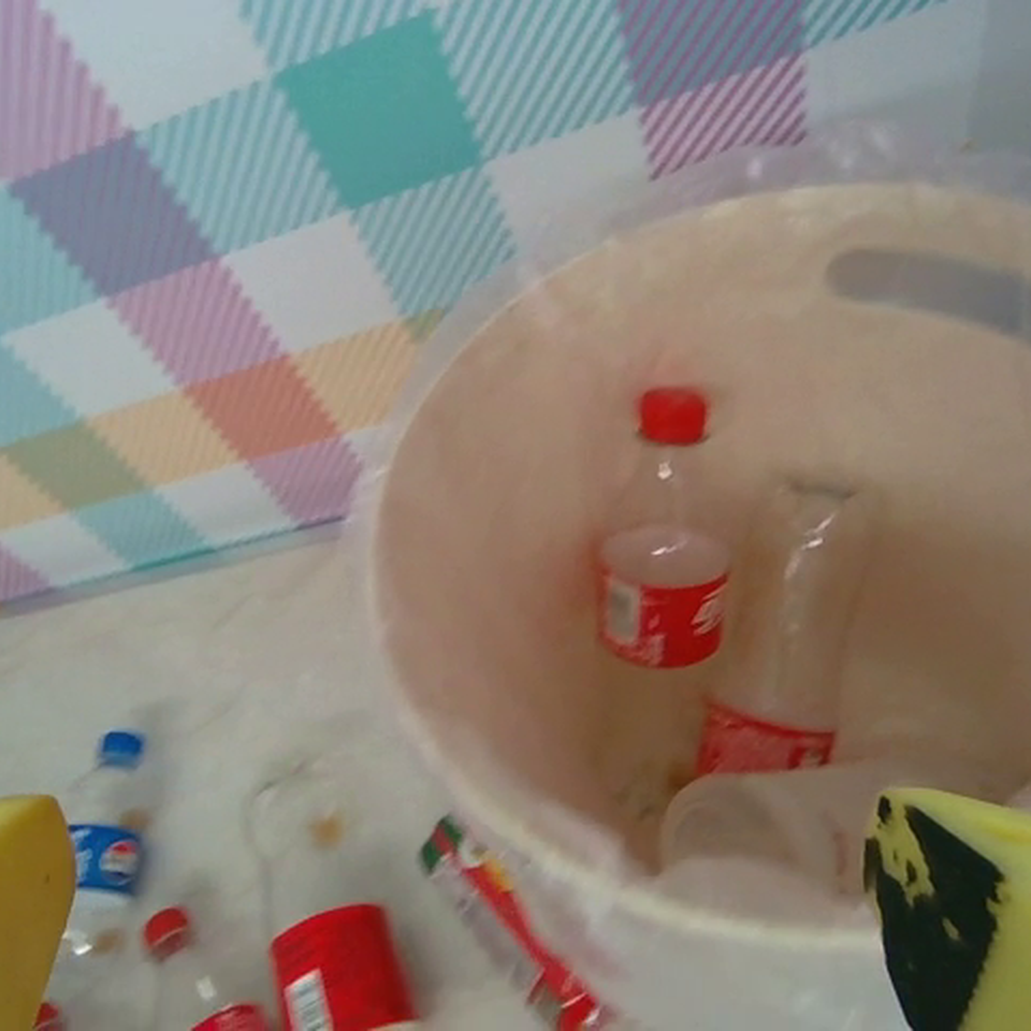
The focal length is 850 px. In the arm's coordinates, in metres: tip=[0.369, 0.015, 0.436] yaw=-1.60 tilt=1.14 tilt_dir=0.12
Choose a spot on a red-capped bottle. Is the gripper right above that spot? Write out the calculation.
Red-capped bottle: at (660, 561)
Going straight down, the gripper lands at: (642, 1009)
Offset right in the picture ~ 0.019 m
Offset up in the picture ~ 0.199 m
Picture right, in the arm's axes = (cos(yaw), sin(yaw)) = (cos(-1.60), sin(-1.60)) = (-0.029, -1.000)
Picture up, in the arm's axes = (-sin(yaw), cos(yaw)) = (1.000, -0.029)
Move = offset right * picture right + offset up * picture up = 0.019 * (-0.029, -1.000) + 0.199 * (1.000, -0.029) = (0.198, -0.025) m
Goal = tip + move = (0.369, 0.015) + (0.198, -0.025) = (0.567, -0.010) m
Distance to move = sqrt(0.198**2 + (-0.025)**2) = 0.200 m
Lined up (within 0.02 m)? 0.200 >= 0.02, so no
